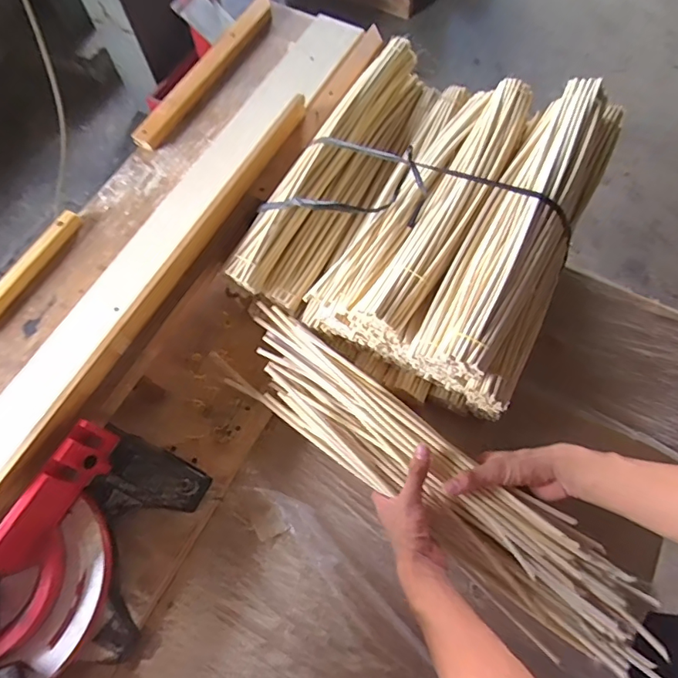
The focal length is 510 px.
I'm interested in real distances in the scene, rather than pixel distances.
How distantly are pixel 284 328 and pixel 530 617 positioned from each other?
470 millimetres

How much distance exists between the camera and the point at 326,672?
0.66 m

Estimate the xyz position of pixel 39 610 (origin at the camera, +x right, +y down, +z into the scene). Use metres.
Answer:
(-0.341, 0.310, 0.603)

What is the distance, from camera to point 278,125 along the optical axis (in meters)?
0.79

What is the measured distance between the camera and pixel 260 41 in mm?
912

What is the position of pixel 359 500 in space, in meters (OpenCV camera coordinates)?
(0.030, 0.231, 0.735)

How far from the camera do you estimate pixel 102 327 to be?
0.71 m

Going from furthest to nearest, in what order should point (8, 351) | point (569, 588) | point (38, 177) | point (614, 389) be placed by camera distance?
point (38, 177) → point (614, 389) → point (8, 351) → point (569, 588)

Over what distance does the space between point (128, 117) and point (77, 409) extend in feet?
5.37

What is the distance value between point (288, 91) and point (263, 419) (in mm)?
554

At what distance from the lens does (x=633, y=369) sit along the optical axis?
2.637 feet

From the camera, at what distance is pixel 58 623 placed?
60.9 centimetres

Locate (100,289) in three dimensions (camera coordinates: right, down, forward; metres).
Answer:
(-0.339, -0.071, 0.734)

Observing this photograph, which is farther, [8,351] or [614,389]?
[614,389]

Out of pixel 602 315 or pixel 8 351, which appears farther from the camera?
pixel 602 315

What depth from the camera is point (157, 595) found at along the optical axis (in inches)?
27.19

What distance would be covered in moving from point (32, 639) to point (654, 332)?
0.96 metres

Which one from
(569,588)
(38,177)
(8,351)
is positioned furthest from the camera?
(38,177)

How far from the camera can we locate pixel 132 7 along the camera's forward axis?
5.011ft

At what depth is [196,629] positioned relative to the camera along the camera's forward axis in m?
0.68

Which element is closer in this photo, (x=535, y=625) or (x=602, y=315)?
(x=535, y=625)

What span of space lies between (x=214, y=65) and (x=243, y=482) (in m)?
0.69

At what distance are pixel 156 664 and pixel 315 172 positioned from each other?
2.315 ft
